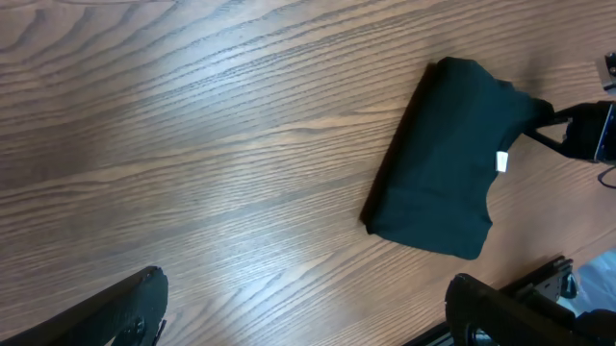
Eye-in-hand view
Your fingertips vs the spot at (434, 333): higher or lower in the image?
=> higher
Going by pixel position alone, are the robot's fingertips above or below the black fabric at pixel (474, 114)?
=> below
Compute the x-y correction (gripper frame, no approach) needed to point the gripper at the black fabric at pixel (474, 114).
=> 0.191 m to the right / 0.025 m down
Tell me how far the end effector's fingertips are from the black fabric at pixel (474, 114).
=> ~0.343 m
